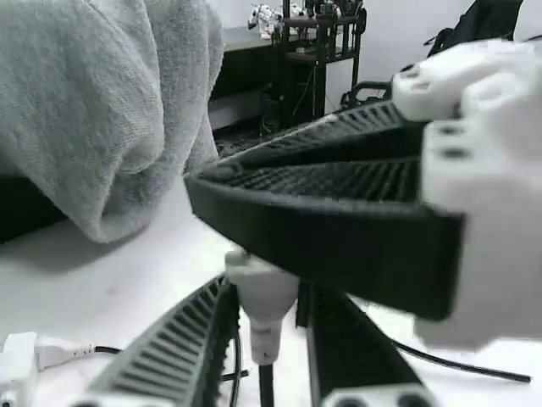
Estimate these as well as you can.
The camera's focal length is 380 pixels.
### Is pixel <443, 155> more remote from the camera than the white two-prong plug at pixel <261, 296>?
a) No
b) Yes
a)

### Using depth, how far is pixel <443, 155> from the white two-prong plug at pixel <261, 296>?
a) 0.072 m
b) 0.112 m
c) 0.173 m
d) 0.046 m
a)

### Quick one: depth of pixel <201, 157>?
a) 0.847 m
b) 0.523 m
b)

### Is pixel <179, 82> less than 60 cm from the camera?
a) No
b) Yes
b)

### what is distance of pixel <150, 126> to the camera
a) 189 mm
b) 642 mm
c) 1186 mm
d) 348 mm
d)

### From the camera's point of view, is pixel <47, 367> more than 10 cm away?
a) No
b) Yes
b)

